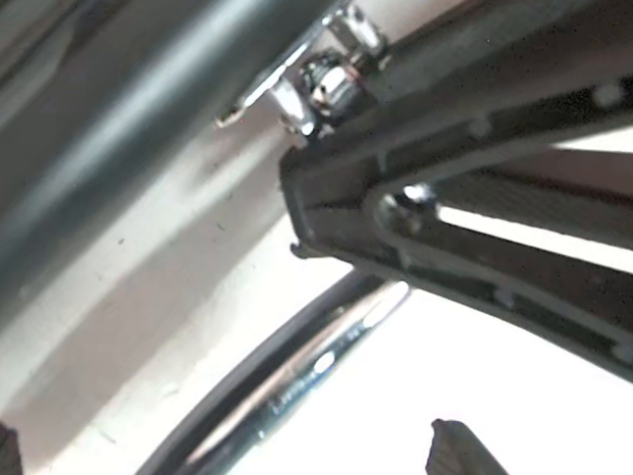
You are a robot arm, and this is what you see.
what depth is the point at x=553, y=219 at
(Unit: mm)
Around 106 millimeters
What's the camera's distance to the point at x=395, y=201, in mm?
Around 112 millimeters
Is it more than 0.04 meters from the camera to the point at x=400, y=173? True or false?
True
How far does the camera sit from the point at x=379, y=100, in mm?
Around 105 millimeters
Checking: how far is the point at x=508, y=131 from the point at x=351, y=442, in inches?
Around 3 inches
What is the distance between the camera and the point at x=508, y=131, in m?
Around 0.09 meters
